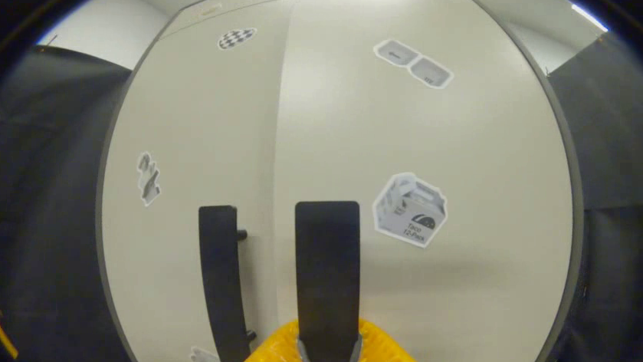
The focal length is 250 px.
### Which lies at a shorter distance from the camera: the spot at pixel (x=488, y=211) or the spot at pixel (x=244, y=44)?
spot at pixel (x=488, y=211)

### For this image, determine the depth of the spot at pixel (x=509, y=103). Measure in millimetres.
145

### Range to the spot at pixel (x=149, y=235)? Measure in millimetres.
171

### Please give distance of the spot at pixel (x=149, y=235) from the spot at pixel (x=509, y=103). Measure in millimetres.
322

### How far does the spot at pixel (x=460, y=77) sit from the spot at pixel (x=314, y=193)? Measure in millimetres.
151

### What's the straight distance from the spot at pixel (x=365, y=255) over to the spot at pixel (x=244, y=44)? Measure in millimetres.
237

### What's the depth to the spot at pixel (x=365, y=255)? Measure in millimetres.
141

